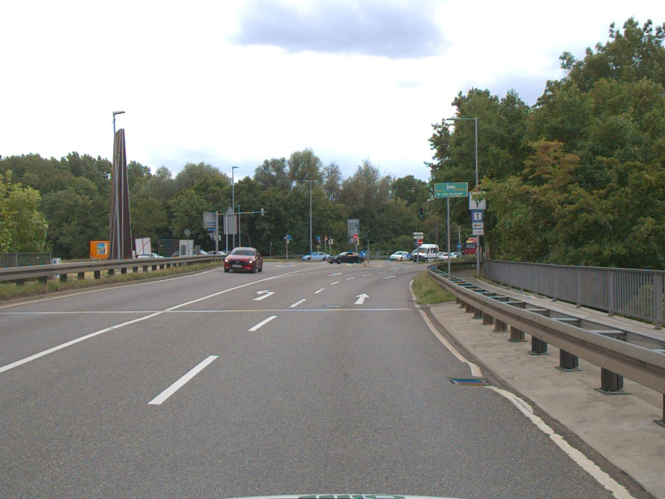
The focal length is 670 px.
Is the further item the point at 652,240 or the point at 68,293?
the point at 652,240

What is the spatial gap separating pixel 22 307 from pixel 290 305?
6734mm

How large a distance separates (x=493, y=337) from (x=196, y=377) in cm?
574

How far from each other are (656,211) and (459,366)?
19970 millimetres

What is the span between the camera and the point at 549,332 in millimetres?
8082

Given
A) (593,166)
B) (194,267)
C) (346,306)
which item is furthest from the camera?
(194,267)

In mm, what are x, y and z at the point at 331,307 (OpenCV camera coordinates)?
(-14, 1482, 17837)

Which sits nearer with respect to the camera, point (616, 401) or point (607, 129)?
point (616, 401)

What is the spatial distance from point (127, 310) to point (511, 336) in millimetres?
8902

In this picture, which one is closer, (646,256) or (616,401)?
(616,401)

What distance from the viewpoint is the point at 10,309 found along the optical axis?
48.4 ft

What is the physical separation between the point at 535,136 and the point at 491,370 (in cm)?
2767

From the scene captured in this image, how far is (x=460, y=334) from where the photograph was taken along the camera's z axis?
12.2m

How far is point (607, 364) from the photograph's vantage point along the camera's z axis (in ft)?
20.8

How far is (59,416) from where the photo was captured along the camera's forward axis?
591 cm

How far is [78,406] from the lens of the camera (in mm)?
6221

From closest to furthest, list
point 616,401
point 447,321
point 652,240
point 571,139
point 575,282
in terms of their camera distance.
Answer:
point 616,401 → point 447,321 → point 575,282 → point 652,240 → point 571,139

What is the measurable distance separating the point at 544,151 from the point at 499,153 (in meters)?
4.11

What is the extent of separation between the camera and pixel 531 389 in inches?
290

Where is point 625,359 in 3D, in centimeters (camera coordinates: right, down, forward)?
(260, 93, 602)

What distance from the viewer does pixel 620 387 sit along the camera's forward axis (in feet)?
22.6

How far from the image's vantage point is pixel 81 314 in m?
14.1

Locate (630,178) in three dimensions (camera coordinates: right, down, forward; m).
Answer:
(11.08, -2.51, 25.23)
